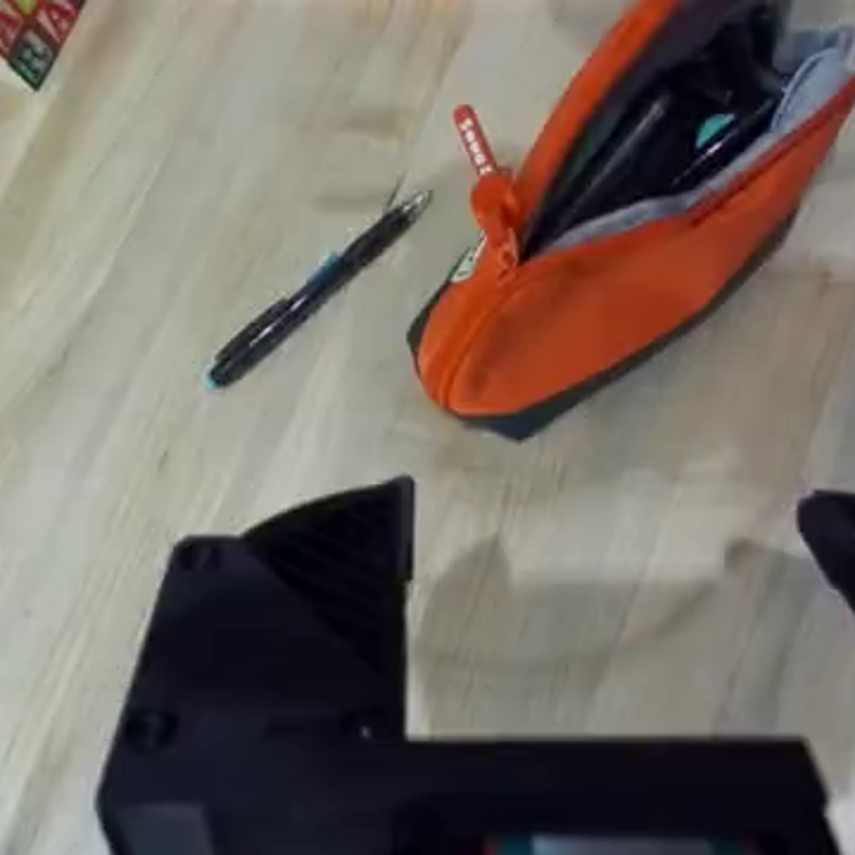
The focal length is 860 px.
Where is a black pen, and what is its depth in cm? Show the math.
Pixel: (281, 319)
Edges: (209, 381), (424, 193)
Size in pixels = sqrt((424 - 209)^2 + (381 - 193)^2) = 286 px
Actual size ≈ 14.4 cm
Depth = focal length * actual size / size in pixels = 860 * 14.4 / 286 = 43.3 cm
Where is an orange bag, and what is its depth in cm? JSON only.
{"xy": [554, 312], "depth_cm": 33.1}
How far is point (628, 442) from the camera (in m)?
0.388
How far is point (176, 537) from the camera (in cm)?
42.7
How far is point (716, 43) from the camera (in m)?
0.384
